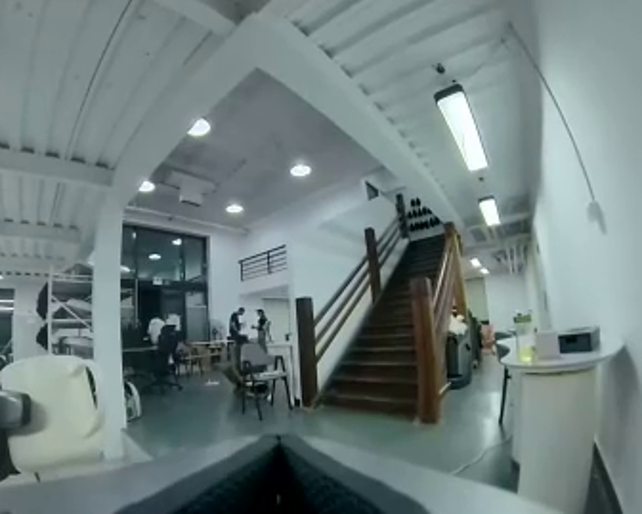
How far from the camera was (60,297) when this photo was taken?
2.301 metres

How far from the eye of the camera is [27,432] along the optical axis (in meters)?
0.132

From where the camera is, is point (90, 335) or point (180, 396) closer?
point (90, 335)

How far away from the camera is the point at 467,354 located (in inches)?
140.47

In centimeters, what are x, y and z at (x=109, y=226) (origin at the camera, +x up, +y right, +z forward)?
(38.7, -224.4, 262.6)

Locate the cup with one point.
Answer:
(67, 411)

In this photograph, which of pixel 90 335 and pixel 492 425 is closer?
pixel 492 425

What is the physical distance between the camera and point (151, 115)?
1.818m

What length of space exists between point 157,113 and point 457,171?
3.185 meters

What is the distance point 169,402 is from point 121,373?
1257 mm

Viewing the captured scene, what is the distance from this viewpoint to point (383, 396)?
2.894 metres

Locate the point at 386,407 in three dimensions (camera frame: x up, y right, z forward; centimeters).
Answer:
(-151.2, 70.6, 269.3)

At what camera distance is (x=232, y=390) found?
159.22 inches

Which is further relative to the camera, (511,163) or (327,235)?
(327,235)

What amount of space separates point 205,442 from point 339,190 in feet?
20.531

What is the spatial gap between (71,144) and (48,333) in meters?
1.816

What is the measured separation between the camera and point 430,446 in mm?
1823

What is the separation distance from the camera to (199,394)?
380.7 cm
